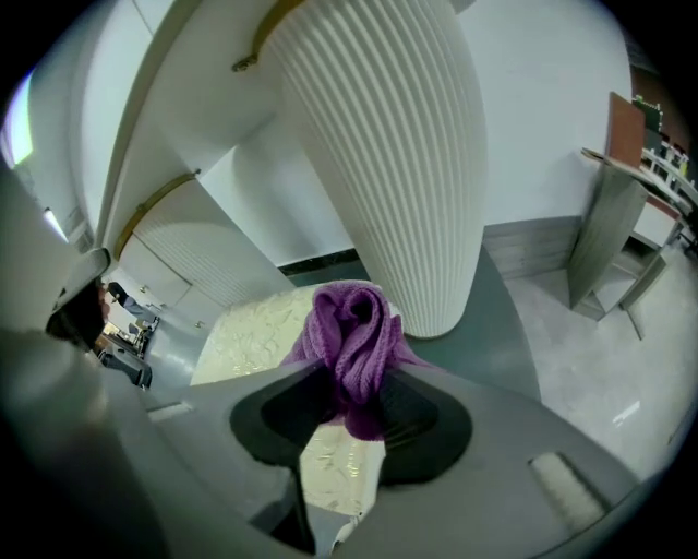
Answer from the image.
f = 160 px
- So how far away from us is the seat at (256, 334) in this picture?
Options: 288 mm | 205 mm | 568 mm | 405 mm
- 205 mm
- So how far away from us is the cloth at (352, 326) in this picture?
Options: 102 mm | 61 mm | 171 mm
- 102 mm
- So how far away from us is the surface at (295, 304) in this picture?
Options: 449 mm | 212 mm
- 212 mm
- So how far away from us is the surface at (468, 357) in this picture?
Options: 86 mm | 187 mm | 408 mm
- 408 mm
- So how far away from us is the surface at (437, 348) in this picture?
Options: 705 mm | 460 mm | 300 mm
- 460 mm
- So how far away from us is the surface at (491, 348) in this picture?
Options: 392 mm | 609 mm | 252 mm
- 392 mm
